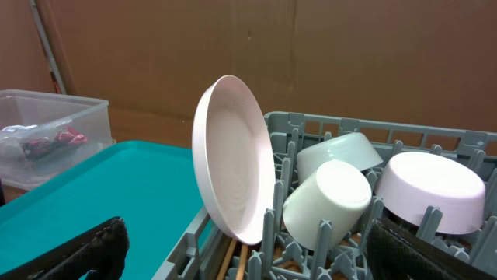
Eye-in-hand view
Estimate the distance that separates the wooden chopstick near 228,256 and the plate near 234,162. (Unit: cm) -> 10 centimetres
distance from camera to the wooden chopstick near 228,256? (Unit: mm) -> 267 millimetres
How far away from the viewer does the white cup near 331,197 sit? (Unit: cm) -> 23 centimetres
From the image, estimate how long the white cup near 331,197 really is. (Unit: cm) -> 10 centimetres
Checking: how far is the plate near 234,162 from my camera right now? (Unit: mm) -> 302 millimetres
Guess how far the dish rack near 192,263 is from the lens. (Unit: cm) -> 20 centimetres
